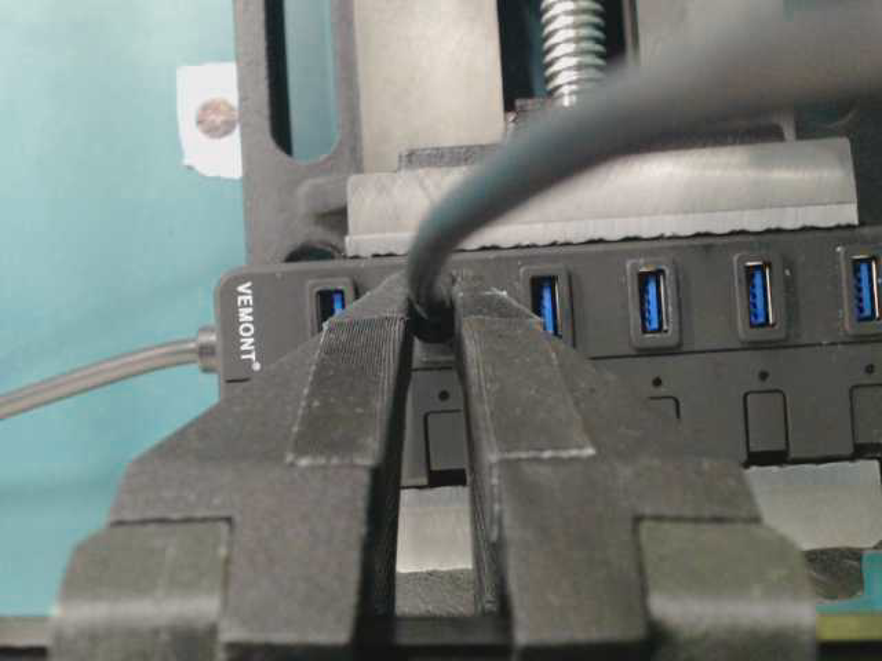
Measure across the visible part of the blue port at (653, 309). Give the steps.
True size ≈ 1.2 cm
Opposite edges: (651, 272), (655, 333)
Size in pixels = √((655 − 651)² + (333 − 272)²) = 61 px
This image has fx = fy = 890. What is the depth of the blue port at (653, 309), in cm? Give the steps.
Depth = focal length × true size / size in pixels = 890 × 1.2 / 61 = 17.5 cm
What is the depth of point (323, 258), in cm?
21.8
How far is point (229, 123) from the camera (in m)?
0.23
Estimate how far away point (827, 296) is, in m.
0.17
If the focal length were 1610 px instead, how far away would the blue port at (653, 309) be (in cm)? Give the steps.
Depth = focal length × true size / size in pixels = 1610 × 1.2 / 61 = 31.7 cm
